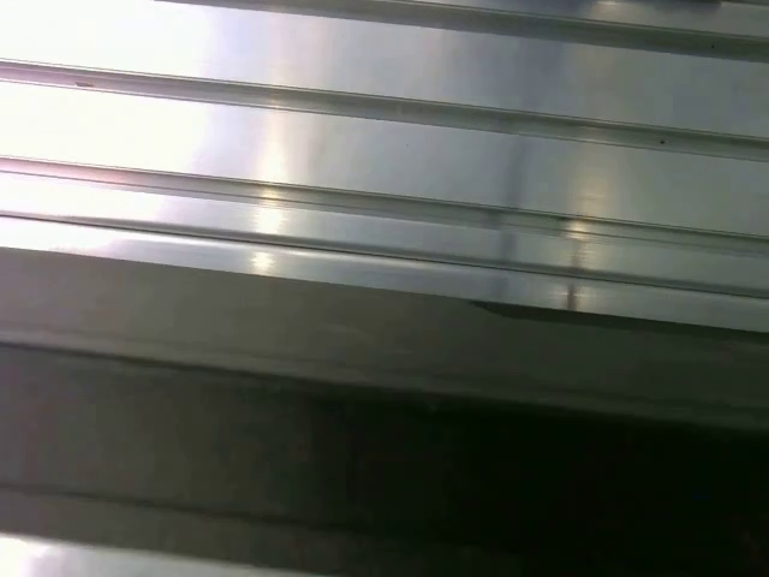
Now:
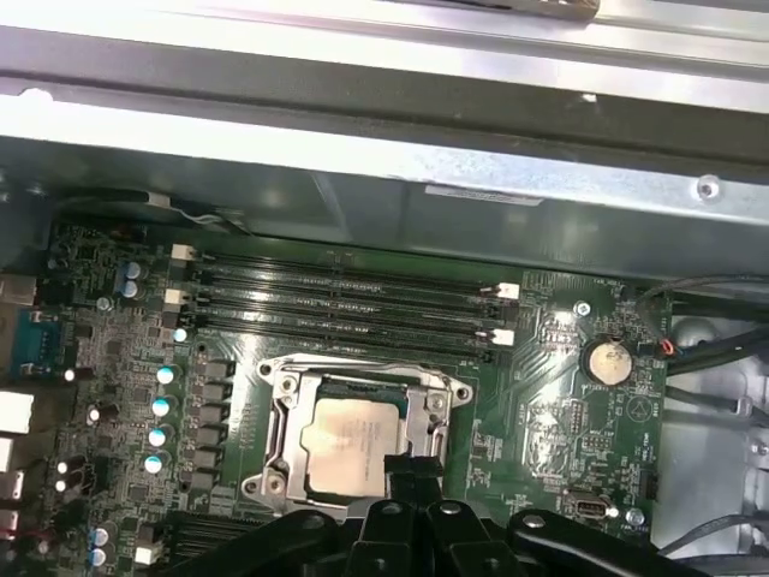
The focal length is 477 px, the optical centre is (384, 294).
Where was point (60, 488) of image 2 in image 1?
out of view
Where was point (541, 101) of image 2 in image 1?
moved
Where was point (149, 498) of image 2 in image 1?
out of view
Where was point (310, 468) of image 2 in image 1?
out of view
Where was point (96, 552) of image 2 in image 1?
out of view
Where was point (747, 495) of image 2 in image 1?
out of view
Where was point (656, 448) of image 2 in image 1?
out of view
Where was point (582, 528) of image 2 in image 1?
on the gripper
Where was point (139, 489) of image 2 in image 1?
out of view
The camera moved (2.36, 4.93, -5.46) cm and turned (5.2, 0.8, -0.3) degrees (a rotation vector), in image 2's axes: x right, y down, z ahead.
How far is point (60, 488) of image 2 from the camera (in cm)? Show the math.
Match in image 1: out of view, so can't triangulate
Estimated depth ~ 21.7 cm
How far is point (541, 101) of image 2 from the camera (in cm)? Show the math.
Match in image 1: it moved, so can't triangulate
Estimated depth ~ 8.1 cm
